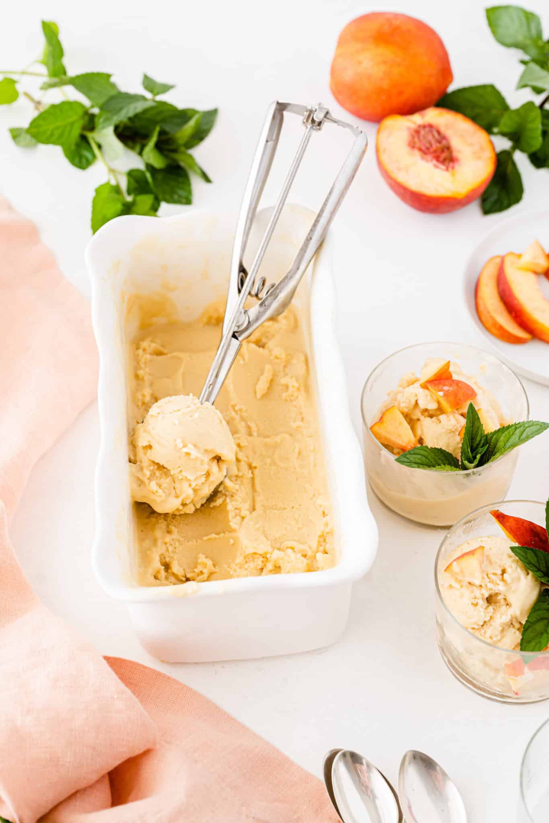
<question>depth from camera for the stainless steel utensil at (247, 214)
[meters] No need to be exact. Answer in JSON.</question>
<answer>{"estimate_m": 0.71}</answer>
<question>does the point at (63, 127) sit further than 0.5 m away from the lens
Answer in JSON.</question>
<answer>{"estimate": true}</answer>
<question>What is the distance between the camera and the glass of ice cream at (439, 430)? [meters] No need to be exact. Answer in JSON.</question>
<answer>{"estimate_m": 0.70}</answer>
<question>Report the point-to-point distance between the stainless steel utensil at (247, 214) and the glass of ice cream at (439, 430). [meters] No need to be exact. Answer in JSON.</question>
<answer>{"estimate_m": 0.15}</answer>
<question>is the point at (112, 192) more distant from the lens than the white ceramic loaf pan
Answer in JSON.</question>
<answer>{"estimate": true}</answer>
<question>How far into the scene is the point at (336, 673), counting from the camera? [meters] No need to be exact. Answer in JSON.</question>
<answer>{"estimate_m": 0.69}</answer>
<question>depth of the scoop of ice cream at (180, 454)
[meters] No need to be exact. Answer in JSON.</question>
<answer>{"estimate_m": 0.68}</answer>
